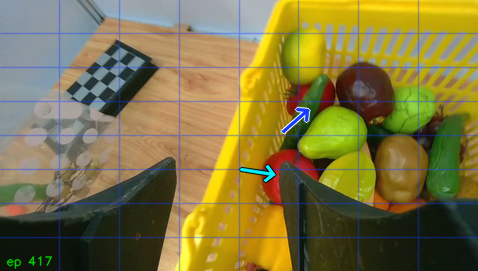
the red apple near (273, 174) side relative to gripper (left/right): Right
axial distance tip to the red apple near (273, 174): 7.9 centimeters
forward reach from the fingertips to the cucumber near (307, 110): 15.4 centimeters
